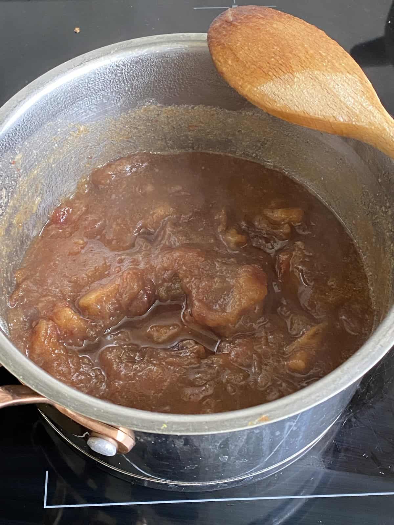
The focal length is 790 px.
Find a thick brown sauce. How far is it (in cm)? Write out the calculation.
Pixel: (189, 286)
Edges: (16, 286), (365, 284)
Size in the image = √((365 − 16)² + (286 − 284)²) = 349 px
Actual size ≈ 15.0 cm
Distance = focal length × actual size / size in the image = 790 × 15.0 / 349 = 34.0 cm
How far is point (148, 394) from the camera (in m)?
0.304
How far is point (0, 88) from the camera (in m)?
0.388
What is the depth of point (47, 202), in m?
0.364
